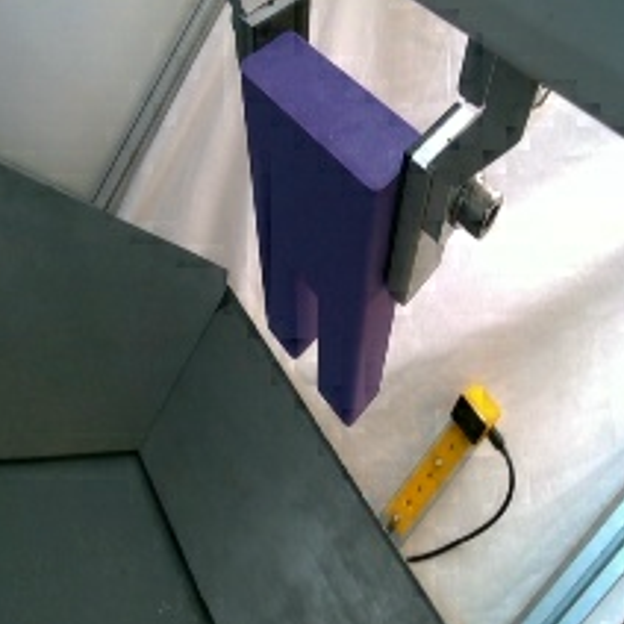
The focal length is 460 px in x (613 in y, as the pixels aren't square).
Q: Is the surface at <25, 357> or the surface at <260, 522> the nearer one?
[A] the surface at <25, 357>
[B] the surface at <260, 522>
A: [A] the surface at <25, 357>
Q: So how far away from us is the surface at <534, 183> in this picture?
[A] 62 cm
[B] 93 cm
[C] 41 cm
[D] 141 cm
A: [A] 62 cm
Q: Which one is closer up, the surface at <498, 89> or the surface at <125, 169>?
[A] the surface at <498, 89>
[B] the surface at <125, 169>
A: [A] the surface at <498, 89>
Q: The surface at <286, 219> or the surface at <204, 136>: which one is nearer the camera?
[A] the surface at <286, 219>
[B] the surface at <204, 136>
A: [A] the surface at <286, 219>
